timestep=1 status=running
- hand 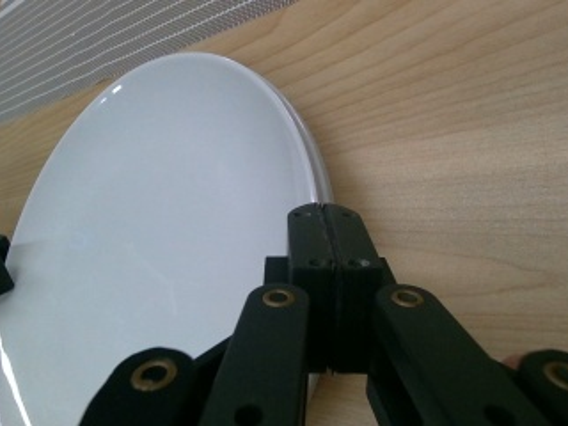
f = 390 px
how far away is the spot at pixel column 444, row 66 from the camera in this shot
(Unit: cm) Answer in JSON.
{"value_cm": 14.0}

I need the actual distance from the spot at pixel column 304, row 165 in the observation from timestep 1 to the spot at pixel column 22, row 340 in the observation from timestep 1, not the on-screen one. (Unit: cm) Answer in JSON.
{"value_cm": 19.0}

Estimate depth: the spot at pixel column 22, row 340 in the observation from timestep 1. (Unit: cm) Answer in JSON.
{"value_cm": 20.6}

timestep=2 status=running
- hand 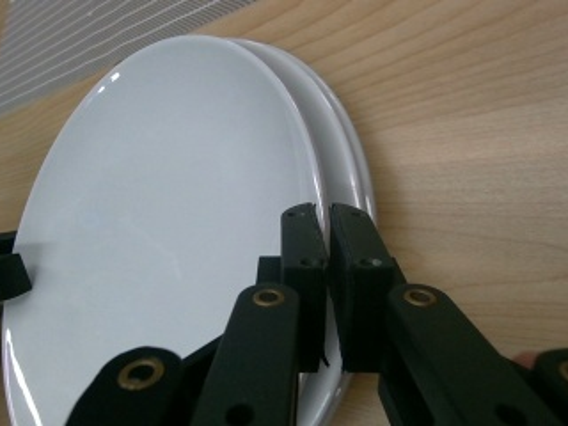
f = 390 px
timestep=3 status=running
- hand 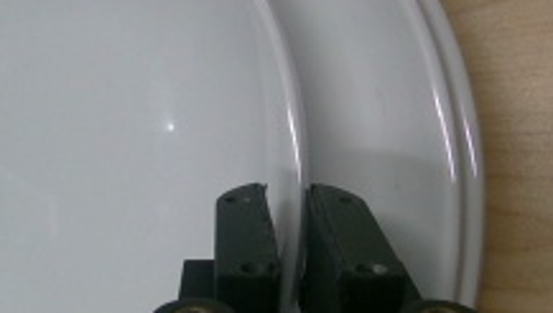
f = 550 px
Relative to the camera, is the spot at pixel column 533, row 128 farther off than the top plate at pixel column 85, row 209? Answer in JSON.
{"value": false}

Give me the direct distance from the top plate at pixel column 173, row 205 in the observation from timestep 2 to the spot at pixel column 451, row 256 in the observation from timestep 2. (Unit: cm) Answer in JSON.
{"value_cm": 12.7}

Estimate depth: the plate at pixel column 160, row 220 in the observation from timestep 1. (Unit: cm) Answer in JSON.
{"value_cm": 18.9}

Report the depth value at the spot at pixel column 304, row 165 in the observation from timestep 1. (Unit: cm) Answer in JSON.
{"value_cm": 11.8}

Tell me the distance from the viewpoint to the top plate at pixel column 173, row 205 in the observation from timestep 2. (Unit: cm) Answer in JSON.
{"value_cm": 18.7}

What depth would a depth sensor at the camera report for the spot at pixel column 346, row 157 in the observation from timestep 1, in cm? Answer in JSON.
{"value_cm": 15.3}

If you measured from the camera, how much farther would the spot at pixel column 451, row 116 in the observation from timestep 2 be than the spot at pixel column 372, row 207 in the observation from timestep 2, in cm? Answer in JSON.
{"value_cm": 2.4}

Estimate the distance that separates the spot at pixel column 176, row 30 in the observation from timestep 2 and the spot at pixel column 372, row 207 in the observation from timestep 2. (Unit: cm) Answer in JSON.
{"value_cm": 19.2}

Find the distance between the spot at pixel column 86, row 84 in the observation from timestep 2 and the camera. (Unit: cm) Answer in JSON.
{"value_cm": 29.3}

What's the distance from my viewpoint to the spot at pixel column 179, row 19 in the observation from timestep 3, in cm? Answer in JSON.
{"value_cm": 15.4}

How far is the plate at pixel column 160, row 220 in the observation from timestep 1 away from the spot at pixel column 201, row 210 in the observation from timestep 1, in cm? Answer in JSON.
{"value_cm": 2.7}

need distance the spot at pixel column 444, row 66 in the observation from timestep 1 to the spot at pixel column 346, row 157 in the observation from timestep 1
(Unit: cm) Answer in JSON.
{"value_cm": 4.8}

